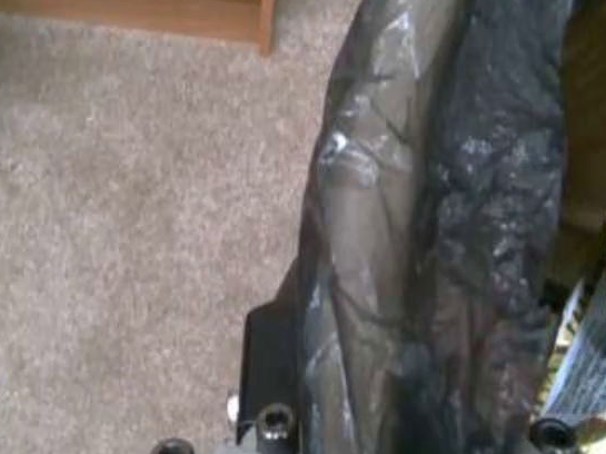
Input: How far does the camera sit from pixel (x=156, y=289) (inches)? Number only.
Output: 20.5
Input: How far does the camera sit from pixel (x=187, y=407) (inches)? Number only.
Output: 18.5
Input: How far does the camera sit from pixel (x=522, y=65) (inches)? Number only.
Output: 4.4
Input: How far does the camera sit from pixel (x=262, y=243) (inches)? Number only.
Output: 22.1
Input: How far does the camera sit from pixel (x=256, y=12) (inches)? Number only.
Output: 26.5
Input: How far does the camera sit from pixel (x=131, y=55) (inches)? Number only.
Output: 26.5
